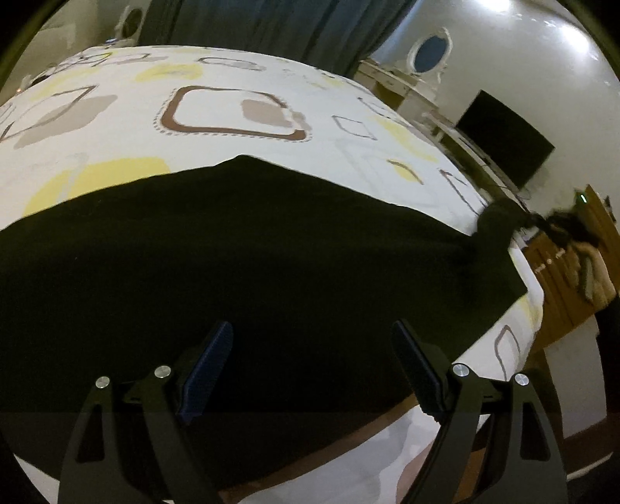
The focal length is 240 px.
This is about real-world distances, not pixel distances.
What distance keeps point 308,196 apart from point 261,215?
5.9 centimetres

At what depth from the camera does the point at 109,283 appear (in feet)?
0.38

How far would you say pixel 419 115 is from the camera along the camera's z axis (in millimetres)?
1933

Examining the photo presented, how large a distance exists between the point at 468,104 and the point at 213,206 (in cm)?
261.2

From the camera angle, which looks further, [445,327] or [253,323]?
[445,327]

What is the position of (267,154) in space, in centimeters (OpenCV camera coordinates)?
(-5.9, -13.9, 29.2)

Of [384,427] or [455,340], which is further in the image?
[455,340]

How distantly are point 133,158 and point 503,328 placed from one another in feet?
1.84

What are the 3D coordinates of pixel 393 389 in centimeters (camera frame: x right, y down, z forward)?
(6.2, 9.9, 15.3)

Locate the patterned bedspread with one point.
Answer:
[116, 128]

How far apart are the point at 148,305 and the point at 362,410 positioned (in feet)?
0.51

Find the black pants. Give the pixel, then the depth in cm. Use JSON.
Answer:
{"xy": [240, 264], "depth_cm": 15.5}

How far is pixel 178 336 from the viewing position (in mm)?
117

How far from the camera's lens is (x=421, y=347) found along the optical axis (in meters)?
0.09

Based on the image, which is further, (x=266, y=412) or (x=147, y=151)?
(x=147, y=151)

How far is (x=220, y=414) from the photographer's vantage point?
4.10 inches

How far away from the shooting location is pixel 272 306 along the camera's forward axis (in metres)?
0.15

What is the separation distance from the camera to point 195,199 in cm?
17.6

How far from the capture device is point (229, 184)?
0.20m
